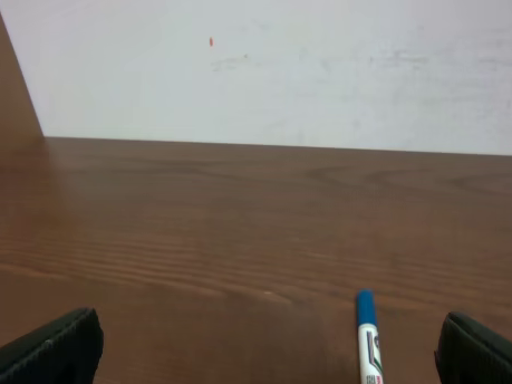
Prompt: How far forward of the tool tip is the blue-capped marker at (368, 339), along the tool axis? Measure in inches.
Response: 4.9 in

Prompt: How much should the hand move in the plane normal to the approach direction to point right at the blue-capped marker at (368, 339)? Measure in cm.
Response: Right: 7.6 cm, down: 13.6 cm

